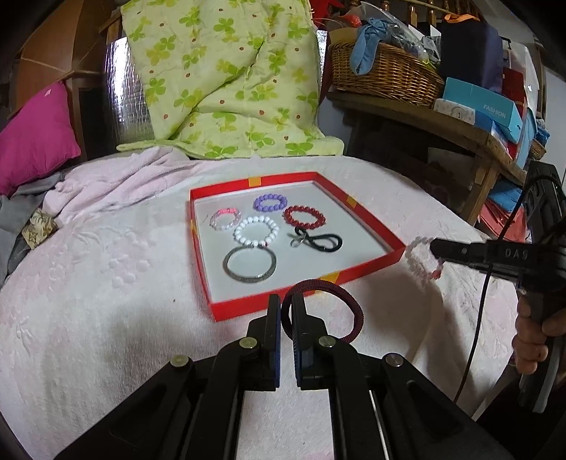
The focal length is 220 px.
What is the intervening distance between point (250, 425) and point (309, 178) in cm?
44.3

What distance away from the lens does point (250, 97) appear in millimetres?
762

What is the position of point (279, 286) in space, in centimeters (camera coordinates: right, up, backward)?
(-0.3, -6.4, -24.0)

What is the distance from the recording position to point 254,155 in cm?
64.0

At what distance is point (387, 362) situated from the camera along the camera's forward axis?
0.061 m

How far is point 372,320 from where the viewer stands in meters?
0.210

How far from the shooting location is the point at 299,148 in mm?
695

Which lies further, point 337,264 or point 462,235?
point 462,235

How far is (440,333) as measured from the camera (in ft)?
0.610

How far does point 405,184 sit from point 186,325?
656mm

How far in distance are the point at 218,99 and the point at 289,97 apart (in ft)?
0.967

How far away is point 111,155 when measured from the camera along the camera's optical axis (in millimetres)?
536

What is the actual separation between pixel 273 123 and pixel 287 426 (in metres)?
0.867

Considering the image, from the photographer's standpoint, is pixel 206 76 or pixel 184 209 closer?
pixel 184 209

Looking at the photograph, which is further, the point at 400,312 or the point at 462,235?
the point at 462,235

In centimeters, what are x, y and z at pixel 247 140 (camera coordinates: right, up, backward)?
(-12.6, 32.0, -72.7)

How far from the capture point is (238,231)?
0.306 m

